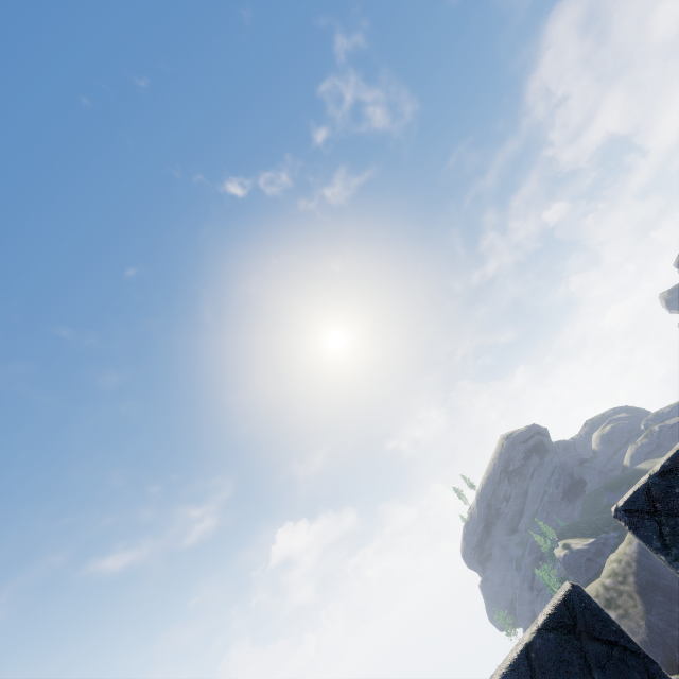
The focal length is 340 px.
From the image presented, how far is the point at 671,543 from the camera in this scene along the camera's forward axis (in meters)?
2.29

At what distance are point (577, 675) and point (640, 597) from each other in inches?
4538

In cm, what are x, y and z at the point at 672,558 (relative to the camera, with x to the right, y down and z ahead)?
(222, 146, 227)

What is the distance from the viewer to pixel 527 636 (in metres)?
1.58

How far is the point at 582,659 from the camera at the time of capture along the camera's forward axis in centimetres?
151

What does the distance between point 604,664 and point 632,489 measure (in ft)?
4.76

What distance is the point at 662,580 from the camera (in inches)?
3044

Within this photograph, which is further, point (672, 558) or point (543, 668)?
point (672, 558)

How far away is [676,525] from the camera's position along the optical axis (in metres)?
2.31

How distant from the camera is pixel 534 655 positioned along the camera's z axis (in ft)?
4.92

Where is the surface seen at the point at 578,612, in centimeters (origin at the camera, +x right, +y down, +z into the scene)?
(116, 132, 164)

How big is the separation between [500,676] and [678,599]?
116 m

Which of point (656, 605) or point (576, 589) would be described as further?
point (656, 605)

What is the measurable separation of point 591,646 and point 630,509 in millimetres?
1324

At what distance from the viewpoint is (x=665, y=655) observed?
67.3 meters

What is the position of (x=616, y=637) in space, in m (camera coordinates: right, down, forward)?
(1.29, 1.39, 1.58)

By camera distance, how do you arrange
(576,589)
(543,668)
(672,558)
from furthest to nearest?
(672,558) > (576,589) > (543,668)

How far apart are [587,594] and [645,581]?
385 feet

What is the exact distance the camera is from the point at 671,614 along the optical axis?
7181 cm

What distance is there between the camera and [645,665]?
1.51 meters

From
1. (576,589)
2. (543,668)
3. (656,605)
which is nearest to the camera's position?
(543,668)

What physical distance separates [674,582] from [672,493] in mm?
116795
